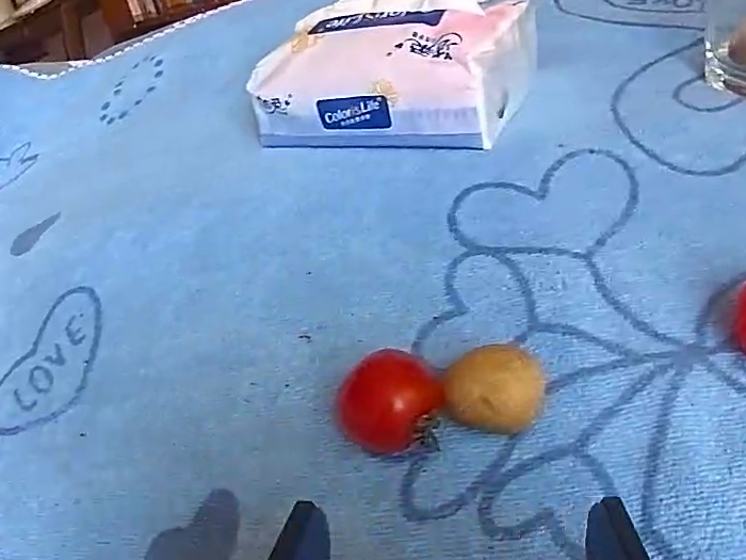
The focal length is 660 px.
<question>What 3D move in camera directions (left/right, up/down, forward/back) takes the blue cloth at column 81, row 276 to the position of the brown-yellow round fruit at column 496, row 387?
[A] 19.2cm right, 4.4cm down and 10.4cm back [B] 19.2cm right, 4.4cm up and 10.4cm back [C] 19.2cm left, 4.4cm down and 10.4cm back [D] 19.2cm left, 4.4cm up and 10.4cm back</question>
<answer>[A] 19.2cm right, 4.4cm down and 10.4cm back</answer>
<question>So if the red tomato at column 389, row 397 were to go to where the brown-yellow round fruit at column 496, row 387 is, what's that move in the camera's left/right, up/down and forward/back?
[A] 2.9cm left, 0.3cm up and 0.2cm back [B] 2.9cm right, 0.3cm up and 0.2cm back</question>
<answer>[B] 2.9cm right, 0.3cm up and 0.2cm back</answer>
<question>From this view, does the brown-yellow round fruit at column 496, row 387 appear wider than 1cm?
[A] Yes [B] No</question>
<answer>[A] Yes</answer>
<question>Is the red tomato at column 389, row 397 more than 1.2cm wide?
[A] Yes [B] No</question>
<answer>[A] Yes</answer>
